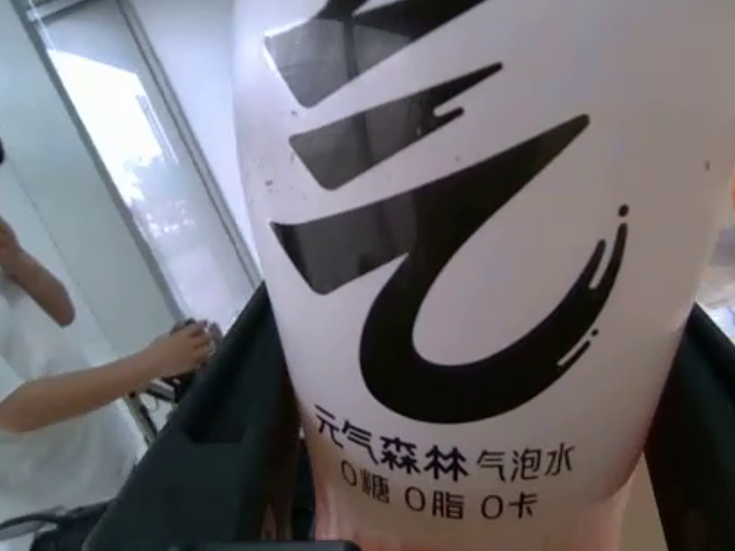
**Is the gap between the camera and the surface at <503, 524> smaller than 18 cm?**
Yes.

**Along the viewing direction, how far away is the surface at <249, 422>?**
Around 8.5 cm.

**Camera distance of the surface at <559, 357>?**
Around 7.0 cm.

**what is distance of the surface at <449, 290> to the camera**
Around 6.7 cm.

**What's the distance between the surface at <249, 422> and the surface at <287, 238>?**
Around 2.9 cm.

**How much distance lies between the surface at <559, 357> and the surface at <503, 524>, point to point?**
Around 2.9 cm.

